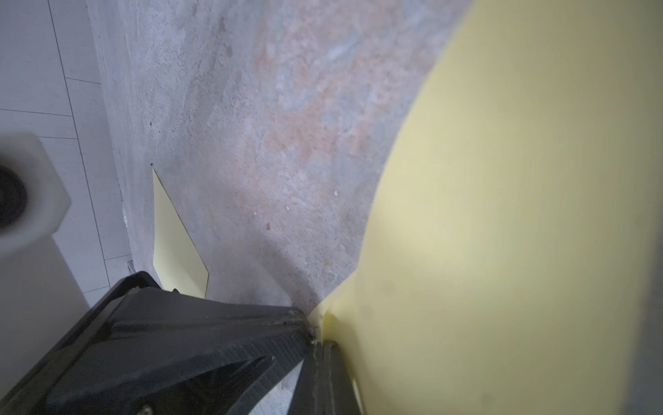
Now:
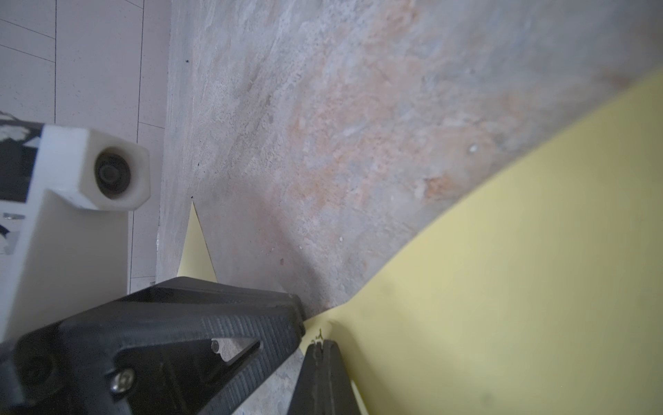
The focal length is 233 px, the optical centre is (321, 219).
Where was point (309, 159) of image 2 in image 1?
[285, 98]
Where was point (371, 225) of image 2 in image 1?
[372, 173]
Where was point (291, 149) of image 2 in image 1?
[261, 88]
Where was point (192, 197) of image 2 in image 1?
[151, 164]
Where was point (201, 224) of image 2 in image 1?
[168, 194]
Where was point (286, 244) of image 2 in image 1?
[270, 206]
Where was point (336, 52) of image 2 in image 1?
out of view
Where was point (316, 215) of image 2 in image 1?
[303, 168]
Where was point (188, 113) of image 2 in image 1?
[124, 59]
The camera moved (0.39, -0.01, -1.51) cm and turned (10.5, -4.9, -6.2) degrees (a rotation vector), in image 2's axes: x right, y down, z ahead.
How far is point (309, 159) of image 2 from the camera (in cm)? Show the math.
Same point in image 1: (285, 98)
Lens distortion: small, but non-square pixels can throw off triangulation
Depth ~ 11.4 cm
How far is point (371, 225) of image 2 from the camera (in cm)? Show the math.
Same point in image 1: (372, 173)
Lens distortion: small
Corrected for the turn = (372, 173) rotated by (-10.5, 4.9, 6.2) degrees = (395, 223)
Shift in x = 395 - 371 = 24 px
Pixels from centre = 395 - 321 = 74 px
Depth = (focal length * move right - pixels from centre * move ahead) / shift = (233 * 0.39 - 74 * (-1.51)) / 24 = (90.87 - (-111.74)) / 24 = 202.61 / 24 = 8.4 cm
